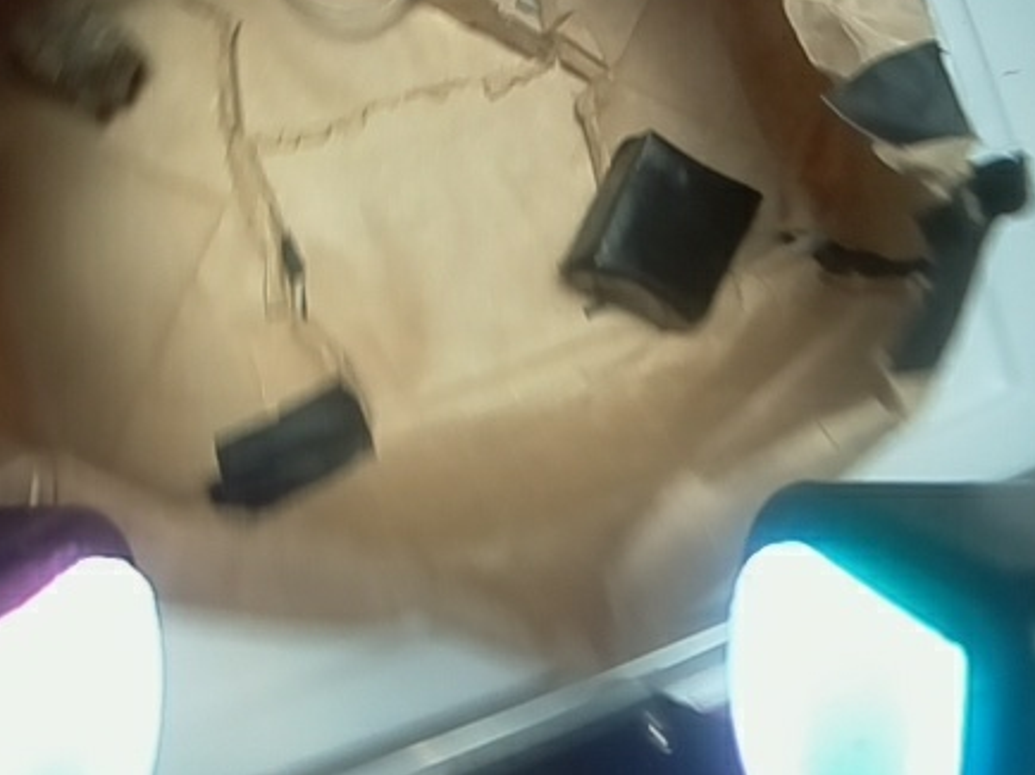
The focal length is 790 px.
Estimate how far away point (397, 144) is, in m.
0.256
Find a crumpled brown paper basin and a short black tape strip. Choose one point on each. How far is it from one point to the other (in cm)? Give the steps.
Crumpled brown paper basin: pixel (411, 487), depth ≈ 23.7 cm
Short black tape strip: pixel (294, 442), depth ≈ 25.0 cm
Difference in the image plane ≈ 3.9 cm
Depth difference = 25.0 - 23.7 = 1.3 cm
Straight-line distance = √(difference in the image plane² + depth difference²) = √(3.9² + 1.3²) = 4.1 cm
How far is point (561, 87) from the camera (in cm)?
25.7
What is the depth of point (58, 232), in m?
0.251
